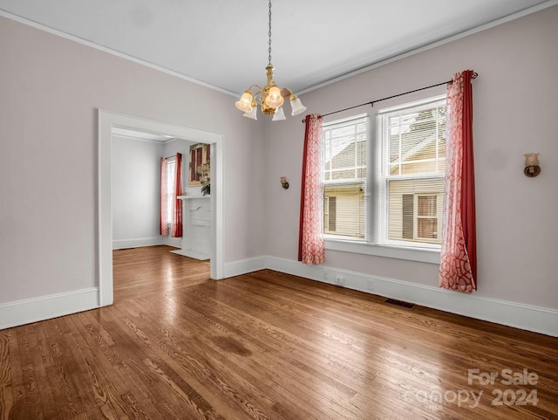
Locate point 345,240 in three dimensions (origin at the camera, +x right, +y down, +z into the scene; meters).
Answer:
(0.96, 0.44, 4.05)

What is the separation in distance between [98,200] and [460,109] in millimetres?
4122

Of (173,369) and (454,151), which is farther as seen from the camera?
(454,151)

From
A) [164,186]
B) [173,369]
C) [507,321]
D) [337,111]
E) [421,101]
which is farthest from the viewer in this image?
[164,186]

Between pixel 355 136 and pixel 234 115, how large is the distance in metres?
2.02

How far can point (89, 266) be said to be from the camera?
3221 mm

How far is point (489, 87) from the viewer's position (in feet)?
9.42

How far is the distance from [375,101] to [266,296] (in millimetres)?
2917

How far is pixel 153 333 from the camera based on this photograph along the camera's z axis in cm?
258

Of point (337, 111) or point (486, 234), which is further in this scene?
point (337, 111)

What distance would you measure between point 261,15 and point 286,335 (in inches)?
121

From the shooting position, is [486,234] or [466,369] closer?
[466,369]

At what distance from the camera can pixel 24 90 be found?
2.83m

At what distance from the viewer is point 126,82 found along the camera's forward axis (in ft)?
11.4

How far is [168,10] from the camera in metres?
2.70

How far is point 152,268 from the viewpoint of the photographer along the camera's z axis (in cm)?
522

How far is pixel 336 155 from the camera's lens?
420cm

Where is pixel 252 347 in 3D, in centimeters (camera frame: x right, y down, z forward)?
(-22, 115, 234)

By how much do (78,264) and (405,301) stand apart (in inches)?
151

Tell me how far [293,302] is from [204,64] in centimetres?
329

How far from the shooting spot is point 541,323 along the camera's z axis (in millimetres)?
2598

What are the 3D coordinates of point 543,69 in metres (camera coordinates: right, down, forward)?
(2.45, -1.30, 2.60)

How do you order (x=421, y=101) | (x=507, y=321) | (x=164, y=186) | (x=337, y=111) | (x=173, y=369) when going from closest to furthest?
1. (x=173, y=369)
2. (x=507, y=321)
3. (x=421, y=101)
4. (x=337, y=111)
5. (x=164, y=186)
